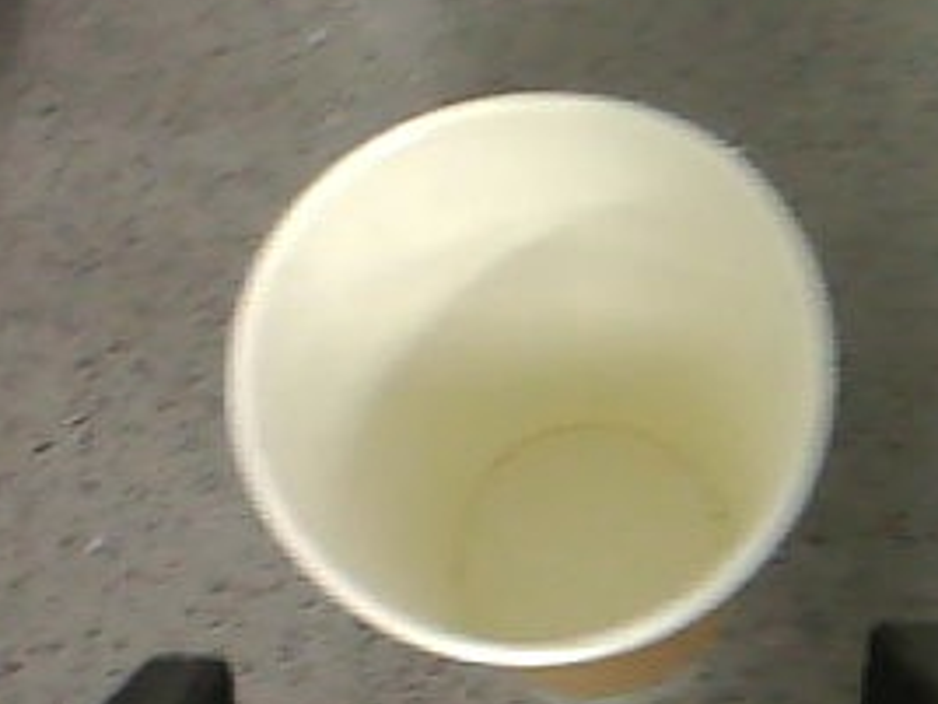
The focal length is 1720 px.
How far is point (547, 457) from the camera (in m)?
0.38
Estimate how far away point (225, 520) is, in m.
0.39
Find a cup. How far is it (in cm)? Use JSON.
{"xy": [533, 337], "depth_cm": 32.5}
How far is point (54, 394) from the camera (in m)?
0.41
